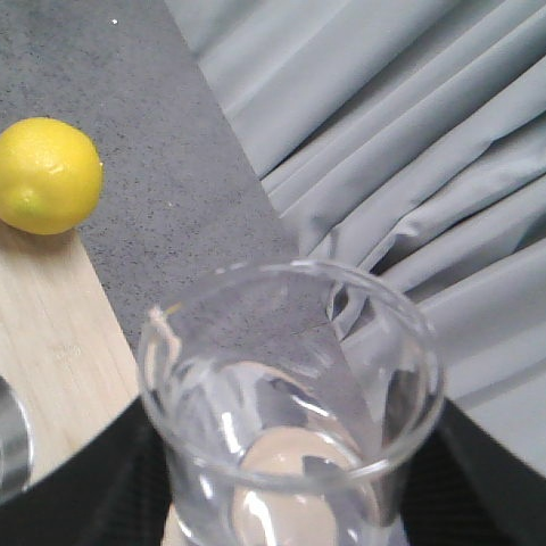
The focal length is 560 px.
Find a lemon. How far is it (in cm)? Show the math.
Pixel: (41, 167)
Endpoints: (41, 117), (41, 233)
Span in pixels = 233 − 117 = 116 px
Actual span ≈ 6.8 cm
Distance from the camera = focal length × actual span ÷ span in pixels = 560 × 6.8 ÷ 116 = 32.8 cm
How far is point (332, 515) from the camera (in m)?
0.093
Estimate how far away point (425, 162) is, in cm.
58.9
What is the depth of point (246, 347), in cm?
11.2
